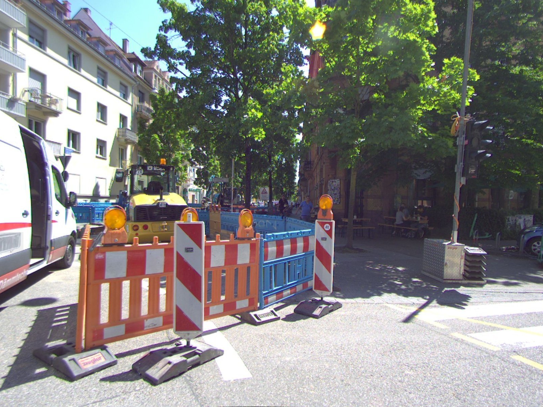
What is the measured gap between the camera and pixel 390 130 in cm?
844

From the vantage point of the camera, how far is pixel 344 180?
19701 mm

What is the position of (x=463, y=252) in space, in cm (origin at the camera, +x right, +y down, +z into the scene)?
(395, 96, 708)

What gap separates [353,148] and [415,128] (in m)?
2.74

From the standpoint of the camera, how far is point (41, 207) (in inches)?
169

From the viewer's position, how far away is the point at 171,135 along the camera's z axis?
111 ft

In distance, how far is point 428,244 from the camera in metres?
12.0

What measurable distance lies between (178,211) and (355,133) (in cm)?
505

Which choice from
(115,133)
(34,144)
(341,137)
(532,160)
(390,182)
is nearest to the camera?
(34,144)

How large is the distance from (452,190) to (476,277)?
30.0 feet

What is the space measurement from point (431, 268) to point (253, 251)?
5.42 metres

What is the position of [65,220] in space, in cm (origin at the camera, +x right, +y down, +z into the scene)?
(-377, 31, 594)

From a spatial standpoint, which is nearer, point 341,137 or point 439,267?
point 439,267

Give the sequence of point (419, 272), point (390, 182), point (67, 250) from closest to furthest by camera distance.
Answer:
point (67, 250) → point (419, 272) → point (390, 182)

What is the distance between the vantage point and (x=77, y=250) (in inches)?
266

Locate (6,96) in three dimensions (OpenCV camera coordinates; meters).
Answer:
(-3.01, -1.17, 3.67)

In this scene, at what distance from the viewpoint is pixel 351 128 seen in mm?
8696

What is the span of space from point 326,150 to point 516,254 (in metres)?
11.8

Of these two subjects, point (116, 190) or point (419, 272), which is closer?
point (419, 272)

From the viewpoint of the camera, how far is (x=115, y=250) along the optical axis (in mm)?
9256

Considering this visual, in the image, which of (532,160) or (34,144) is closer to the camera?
(34,144)

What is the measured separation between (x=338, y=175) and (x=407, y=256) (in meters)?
10.9

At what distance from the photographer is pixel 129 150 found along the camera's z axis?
35.7 meters
